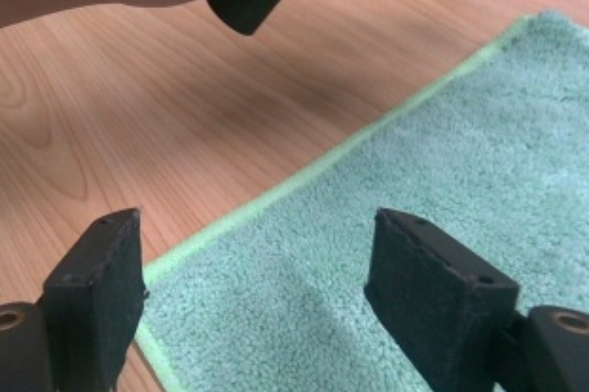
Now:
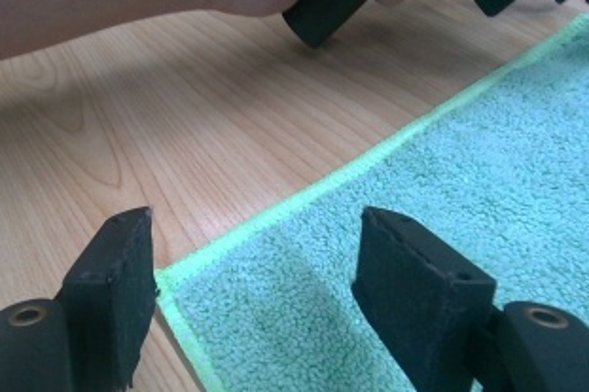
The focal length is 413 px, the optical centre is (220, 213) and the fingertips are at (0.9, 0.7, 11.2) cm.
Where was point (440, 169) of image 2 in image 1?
[385, 173]
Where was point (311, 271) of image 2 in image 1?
[264, 274]
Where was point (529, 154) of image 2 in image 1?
[467, 156]
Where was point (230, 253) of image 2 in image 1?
[187, 260]
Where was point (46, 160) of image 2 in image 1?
[14, 175]
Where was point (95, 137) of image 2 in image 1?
[62, 151]
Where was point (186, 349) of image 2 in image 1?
[146, 352]
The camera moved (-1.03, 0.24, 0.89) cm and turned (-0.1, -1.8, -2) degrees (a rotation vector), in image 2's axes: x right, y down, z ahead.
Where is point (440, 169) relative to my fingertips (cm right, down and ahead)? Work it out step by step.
In image 1: (385, 173)
Lens distortion: small
Corrected for the turn = (385, 173) rotated by (0.1, 1.8, 2) degrees = (402, 178)
Disparity in x = 402 - 440 = -38 px
Pixels from centre = 402 - 220 = 182 px
Depth = (focal length * move right - pixels from centre * move ahead) / disparity = (413 * (-1.03) - 182 * 0.89) / (-38) = (-425.39 - 161.98) / (-38) = -587.37 / (-38) = 15.5 cm
Right of the camera = (x - centre x) * depth / focal length = (440 - 220) * 15.5 / 413 = 8.3 cm
Down from the camera = (y - centre y) * depth / focal length = (169 - 213) * 15.5 / 413 = -1.7 cm
From the fingertips = (right, down, depth) - fingertips = (8.3, -1.7, 15.5) - (0.9, 0.7, 11.2) = (7.4, -2.4, 4.3) cm
Between the fingers? no
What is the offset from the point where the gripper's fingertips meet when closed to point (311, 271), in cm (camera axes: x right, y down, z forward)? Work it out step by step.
In image 1: (264, 274)
Lens distortion: small
Corrected for the turn = (264, 274) rotated by (0.1, 1.8, 2) degrees = (275, 275)
Disparity in x = 275 - 311 = -36 px
Pixels from centre = 275 - 220 = 55 px
Depth = (focal length * move right - pixels from centre * move ahead) / disparity = (413 * (-1.03) - 55 * 0.89) / (-36) = (-425.39 - 48.95) / (-36) = -474.34 / (-36) = 13.2 cm
Right of the camera = (x - centre x) * depth / focal length = (311 - 220) * 13.2 / 413 = 2.9 cm
Down from the camera = (y - centre y) * depth / focal length = (271 - 213) * 13.2 / 413 = 1.9 cm
From the fingertips = (right, down, depth) - fingertips = (2.9, 1.9, 13.2) - (0.9, 0.7, 11.2) = (2.0, 1.2, 2.0) cm
Between the fingers? maybe
